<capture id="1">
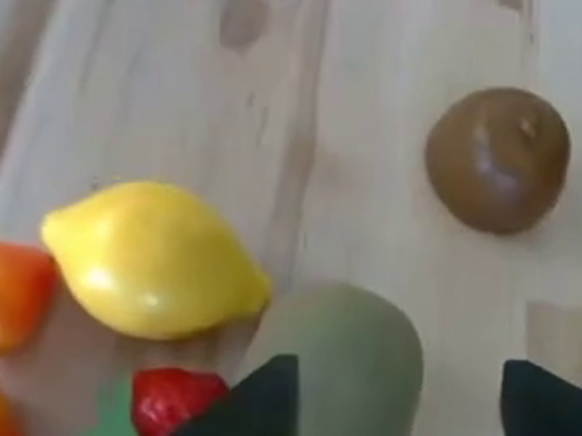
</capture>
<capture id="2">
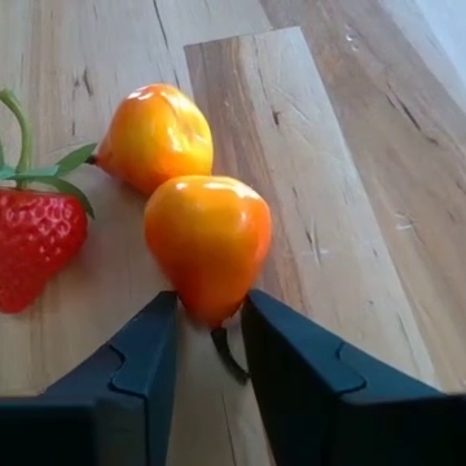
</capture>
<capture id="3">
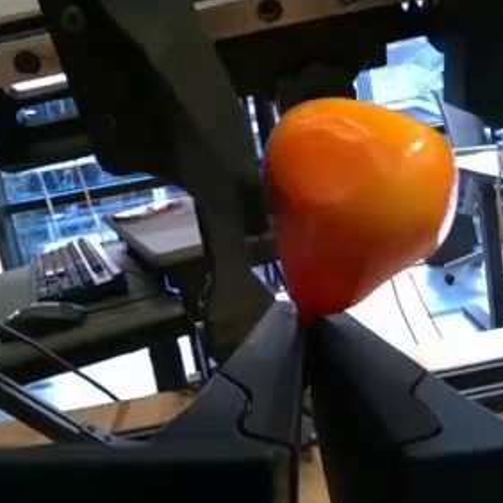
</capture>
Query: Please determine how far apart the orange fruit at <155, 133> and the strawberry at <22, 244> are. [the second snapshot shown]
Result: About 4.2 centimeters.
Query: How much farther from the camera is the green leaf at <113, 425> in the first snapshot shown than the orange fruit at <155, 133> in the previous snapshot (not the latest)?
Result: 5.1 centimeters.
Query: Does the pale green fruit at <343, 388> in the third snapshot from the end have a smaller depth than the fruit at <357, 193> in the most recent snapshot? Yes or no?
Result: No.
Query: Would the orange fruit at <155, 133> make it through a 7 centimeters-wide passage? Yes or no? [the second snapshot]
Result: Yes.
